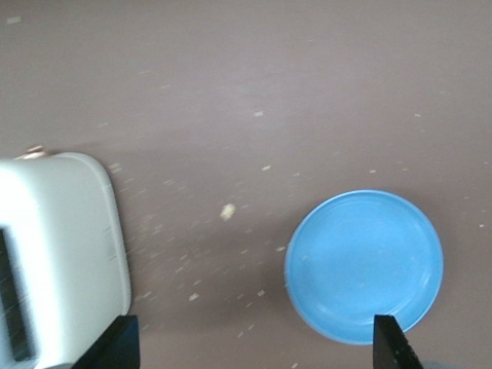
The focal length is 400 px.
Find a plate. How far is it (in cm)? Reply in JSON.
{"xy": [365, 258], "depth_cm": 52.0}
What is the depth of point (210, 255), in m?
0.52
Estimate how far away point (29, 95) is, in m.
0.51
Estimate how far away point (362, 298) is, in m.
0.52
